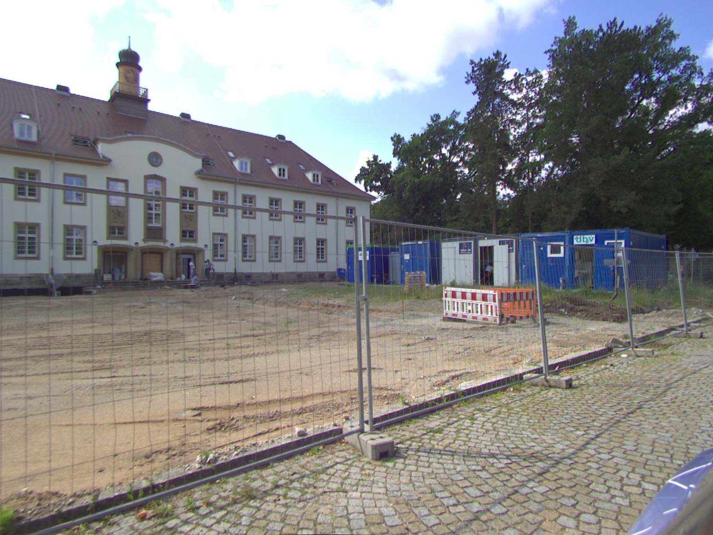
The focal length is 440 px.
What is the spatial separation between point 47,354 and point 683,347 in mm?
13632

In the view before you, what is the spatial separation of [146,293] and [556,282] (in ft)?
80.8

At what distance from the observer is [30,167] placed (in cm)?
2984

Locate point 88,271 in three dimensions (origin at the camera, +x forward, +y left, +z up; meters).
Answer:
(32.34, 20.40, -0.28)

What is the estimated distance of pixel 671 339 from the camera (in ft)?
34.4

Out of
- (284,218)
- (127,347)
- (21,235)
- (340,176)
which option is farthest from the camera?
(340,176)

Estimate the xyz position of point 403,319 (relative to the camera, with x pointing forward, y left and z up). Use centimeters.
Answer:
(1543, -159, -172)

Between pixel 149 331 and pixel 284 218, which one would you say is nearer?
pixel 149 331

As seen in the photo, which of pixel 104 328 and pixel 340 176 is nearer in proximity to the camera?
pixel 104 328

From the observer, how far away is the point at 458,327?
13.1 meters

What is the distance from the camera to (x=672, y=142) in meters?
39.0

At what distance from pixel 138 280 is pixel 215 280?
22.9ft

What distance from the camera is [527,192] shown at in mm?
41914

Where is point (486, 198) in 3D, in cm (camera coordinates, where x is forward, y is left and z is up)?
(4673, -1344, 687)

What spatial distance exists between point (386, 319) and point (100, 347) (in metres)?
9.23

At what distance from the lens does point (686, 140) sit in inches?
1482

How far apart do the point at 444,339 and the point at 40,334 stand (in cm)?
1154

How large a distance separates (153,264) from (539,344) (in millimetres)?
33511

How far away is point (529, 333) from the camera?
12.4 metres

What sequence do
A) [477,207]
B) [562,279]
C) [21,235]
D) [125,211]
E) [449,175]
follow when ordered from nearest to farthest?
[562,279], [21,235], [125,211], [477,207], [449,175]

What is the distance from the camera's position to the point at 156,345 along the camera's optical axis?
433 inches

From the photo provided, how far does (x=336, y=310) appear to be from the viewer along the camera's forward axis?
20.7m

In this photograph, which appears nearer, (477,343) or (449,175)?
(477,343)
